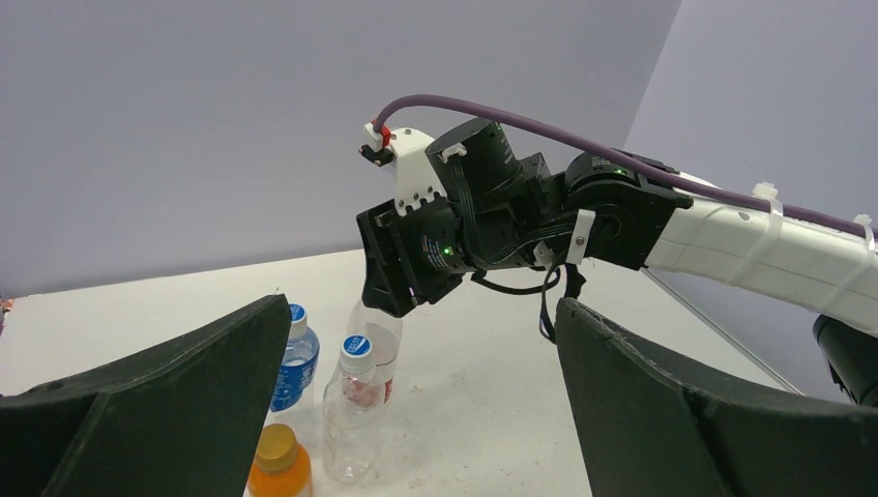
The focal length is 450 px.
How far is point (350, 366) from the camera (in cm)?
41.1
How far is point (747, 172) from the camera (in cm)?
81.0
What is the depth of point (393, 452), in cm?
55.8
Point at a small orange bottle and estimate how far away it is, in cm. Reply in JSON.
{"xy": [285, 449], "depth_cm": 42.4}
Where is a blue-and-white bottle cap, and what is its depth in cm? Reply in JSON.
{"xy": [355, 359], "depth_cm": 40.9}
